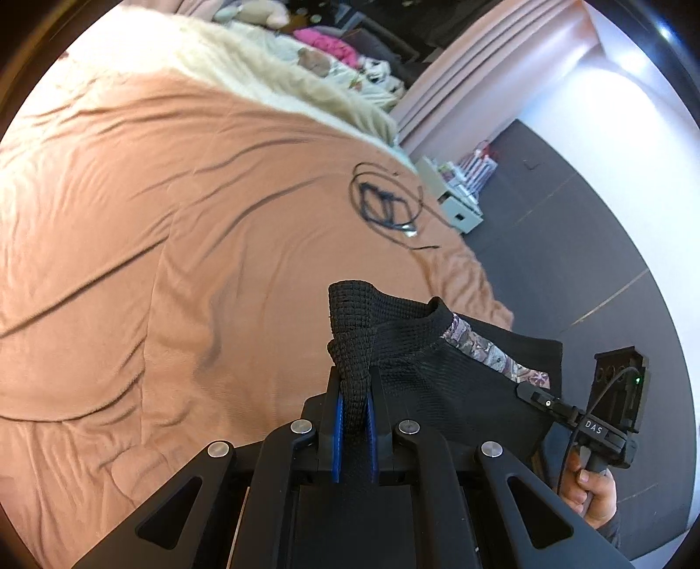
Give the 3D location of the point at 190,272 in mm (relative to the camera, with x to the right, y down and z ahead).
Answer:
(-178, -33, 264)

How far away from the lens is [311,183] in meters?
0.487

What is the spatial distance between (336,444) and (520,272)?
5.314 ft

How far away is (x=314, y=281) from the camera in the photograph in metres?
0.369

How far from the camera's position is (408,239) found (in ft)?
2.017

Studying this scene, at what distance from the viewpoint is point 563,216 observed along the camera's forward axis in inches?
43.28

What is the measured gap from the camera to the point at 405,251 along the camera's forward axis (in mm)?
574

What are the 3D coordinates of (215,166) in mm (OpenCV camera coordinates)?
(-220, -220, 359)

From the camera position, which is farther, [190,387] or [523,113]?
[523,113]

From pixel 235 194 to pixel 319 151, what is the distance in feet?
0.910

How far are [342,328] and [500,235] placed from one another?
1676 mm

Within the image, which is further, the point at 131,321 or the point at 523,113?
the point at 523,113

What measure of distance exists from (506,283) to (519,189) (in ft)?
1.978

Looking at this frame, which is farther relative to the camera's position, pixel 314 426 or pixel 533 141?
pixel 533 141

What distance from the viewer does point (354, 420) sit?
0.104 meters

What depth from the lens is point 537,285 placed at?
4.082 feet

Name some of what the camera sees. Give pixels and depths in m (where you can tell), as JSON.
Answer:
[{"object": "coiled black cable", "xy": [385, 205]}, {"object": "cream duvet", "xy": [262, 74]}, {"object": "tan blanket", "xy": [175, 219], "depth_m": 0.281}, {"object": "small black knit garment", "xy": [437, 372]}, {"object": "floral patterned band", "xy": [481, 350]}]

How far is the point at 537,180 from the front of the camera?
1209mm
